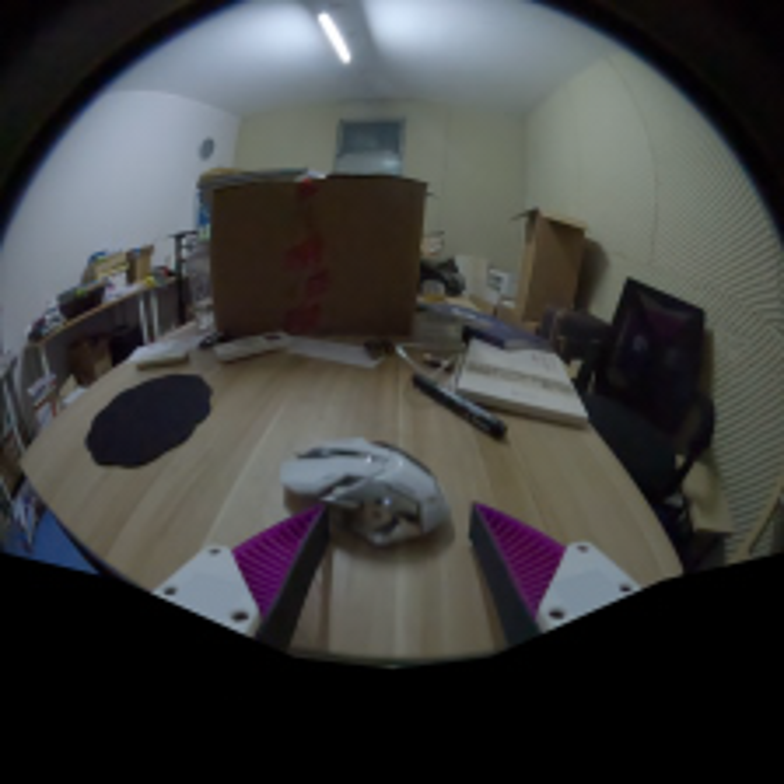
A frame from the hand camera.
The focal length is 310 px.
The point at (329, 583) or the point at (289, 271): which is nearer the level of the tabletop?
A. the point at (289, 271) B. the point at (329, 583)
B
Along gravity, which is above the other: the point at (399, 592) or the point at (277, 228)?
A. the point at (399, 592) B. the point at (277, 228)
B
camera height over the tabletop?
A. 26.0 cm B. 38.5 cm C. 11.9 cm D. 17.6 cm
D
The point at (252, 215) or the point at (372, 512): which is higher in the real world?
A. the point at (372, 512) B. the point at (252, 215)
B
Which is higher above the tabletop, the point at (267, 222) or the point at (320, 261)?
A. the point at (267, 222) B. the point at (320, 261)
A
